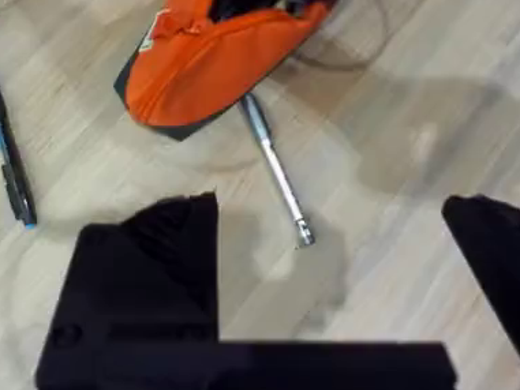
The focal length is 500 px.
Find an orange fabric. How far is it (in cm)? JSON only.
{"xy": [202, 62], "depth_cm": 36.1}
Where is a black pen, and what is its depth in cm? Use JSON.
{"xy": [21, 198], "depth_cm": 39.5}
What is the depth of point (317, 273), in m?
0.424
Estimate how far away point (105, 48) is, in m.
0.437
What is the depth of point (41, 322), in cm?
39.1
